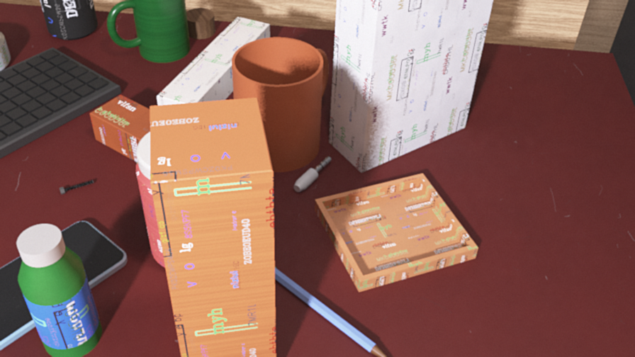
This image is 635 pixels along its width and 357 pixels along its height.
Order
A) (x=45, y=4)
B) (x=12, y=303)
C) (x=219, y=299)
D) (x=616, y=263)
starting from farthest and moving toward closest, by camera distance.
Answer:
(x=45, y=4) → (x=616, y=263) → (x=12, y=303) → (x=219, y=299)

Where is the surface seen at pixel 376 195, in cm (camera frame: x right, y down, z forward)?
(6.0, 1.8, 68.8)

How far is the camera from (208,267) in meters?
0.433

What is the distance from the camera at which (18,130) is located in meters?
0.729

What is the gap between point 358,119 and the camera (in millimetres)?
684

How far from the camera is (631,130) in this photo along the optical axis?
31.11 inches

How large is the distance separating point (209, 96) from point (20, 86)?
0.223m

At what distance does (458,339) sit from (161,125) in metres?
0.310

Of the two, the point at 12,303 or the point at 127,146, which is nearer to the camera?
the point at 12,303

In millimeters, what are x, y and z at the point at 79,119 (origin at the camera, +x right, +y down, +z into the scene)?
(-271, -67, 773)

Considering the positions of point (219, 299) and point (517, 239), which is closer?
point (219, 299)

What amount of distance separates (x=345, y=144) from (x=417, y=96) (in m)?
0.092

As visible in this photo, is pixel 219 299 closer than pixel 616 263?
Yes

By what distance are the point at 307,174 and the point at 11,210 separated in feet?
0.957

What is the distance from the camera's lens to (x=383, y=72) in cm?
64.5

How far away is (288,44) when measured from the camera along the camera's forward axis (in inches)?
28.06

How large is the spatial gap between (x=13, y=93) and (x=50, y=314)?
0.370 metres

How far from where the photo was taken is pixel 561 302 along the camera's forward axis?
599 mm

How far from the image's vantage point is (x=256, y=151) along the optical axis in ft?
1.315

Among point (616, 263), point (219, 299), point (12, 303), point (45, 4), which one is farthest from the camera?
point (45, 4)

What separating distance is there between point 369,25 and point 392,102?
97 millimetres

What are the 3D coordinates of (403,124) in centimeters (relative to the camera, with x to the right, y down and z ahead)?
(9.0, -5.7, 71.1)

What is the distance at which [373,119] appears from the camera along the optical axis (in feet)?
2.224
